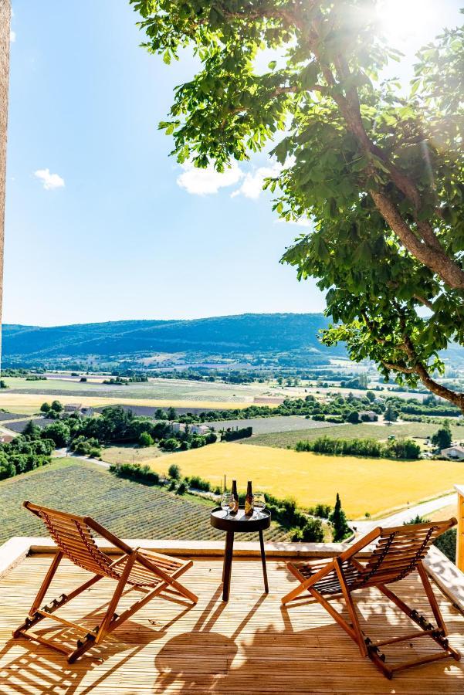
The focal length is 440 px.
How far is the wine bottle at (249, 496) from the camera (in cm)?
322.3
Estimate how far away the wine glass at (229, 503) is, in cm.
331.5
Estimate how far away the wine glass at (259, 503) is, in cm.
350.0
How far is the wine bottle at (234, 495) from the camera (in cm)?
324.2
